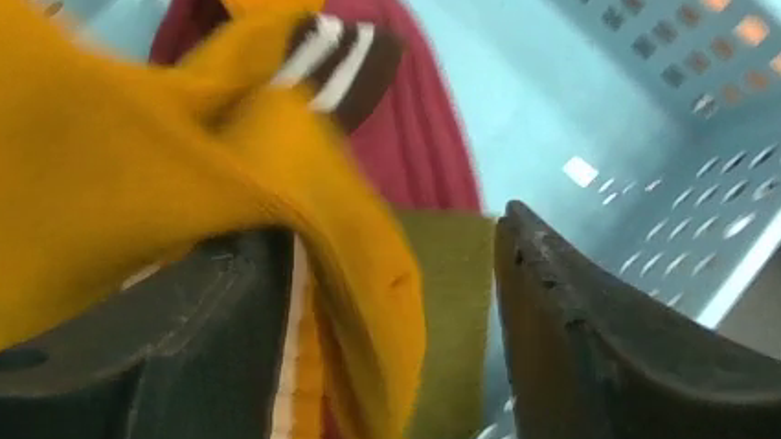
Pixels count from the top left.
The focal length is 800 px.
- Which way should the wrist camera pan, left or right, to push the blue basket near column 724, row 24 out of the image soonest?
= left
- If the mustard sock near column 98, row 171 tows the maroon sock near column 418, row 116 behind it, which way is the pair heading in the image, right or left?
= left
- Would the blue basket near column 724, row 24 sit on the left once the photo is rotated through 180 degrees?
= yes
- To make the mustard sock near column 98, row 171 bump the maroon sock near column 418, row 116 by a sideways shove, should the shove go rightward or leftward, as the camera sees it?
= rightward
